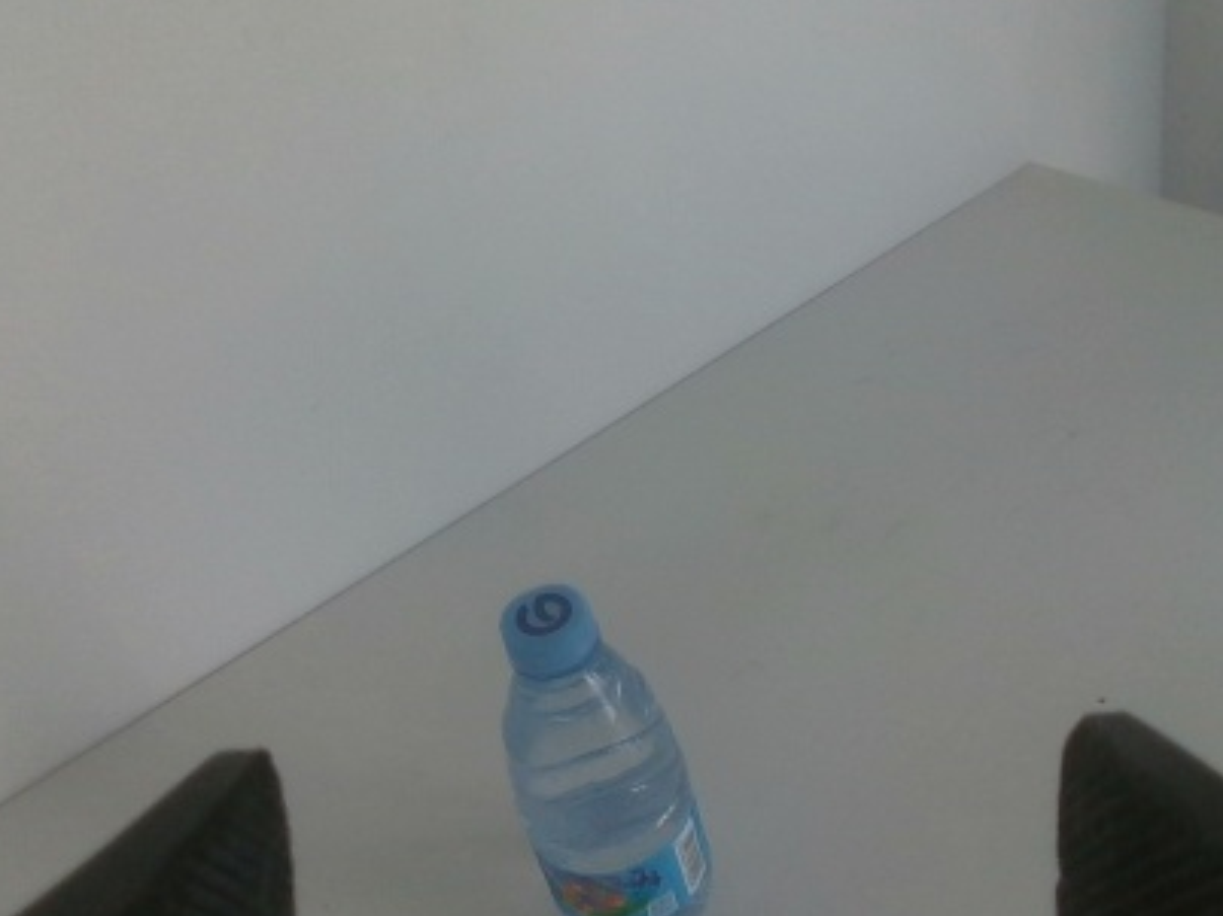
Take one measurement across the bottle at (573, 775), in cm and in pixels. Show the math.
True span ≈ 6.2 cm
Edge pixels: (516, 795), (678, 741)
Span in the image = sqrt((678 - 516)^2 + (795 - 741)^2) = 171 px
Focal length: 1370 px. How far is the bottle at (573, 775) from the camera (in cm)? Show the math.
Distance = focal length * true span / span in the image = 1370 * 6.2 / 171 = 49.7 cm
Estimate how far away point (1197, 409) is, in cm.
71.7
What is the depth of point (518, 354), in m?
0.754
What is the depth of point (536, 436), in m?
0.788
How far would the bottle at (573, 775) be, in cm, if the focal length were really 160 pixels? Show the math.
Distance = focal length * true span / span in the image = 160 * 6.2 / 171 = 5.8 cm
